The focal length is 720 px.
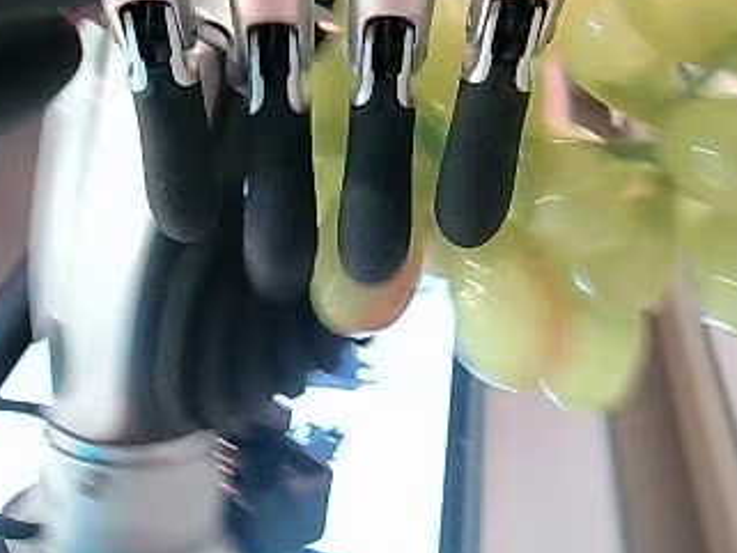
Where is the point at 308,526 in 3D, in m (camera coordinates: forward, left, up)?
(0.268, 0.022, -0.090)

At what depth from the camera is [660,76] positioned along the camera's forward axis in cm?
12.6

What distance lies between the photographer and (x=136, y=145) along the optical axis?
0.597 feet

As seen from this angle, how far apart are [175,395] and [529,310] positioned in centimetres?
11.1

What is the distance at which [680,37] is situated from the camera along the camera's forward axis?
0.122 meters

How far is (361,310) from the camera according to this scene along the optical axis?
6.30 inches

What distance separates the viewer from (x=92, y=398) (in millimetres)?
209

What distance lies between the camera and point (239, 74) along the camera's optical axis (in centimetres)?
14.1

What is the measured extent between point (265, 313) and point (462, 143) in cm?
10.1

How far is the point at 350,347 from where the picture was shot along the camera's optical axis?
239 millimetres

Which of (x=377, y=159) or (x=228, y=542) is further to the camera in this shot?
(x=228, y=542)

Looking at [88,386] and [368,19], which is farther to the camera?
[88,386]

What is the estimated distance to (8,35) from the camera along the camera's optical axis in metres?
0.060

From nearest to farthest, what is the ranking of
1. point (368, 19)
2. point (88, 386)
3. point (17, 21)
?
point (17, 21) < point (368, 19) < point (88, 386)

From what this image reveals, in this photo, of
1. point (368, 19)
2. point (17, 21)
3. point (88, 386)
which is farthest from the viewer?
point (88, 386)

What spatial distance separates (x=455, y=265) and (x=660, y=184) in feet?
0.152

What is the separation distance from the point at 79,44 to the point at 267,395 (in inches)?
6.58

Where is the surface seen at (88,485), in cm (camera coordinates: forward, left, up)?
(22.2, 8.5, -6.3)

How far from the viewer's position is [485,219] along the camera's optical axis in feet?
0.452

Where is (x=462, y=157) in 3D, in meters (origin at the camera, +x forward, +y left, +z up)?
(0.133, -0.017, 0.022)

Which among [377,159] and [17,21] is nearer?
[17,21]

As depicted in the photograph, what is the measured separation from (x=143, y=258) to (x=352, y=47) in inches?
3.54

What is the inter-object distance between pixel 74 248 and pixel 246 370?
6.0 cm
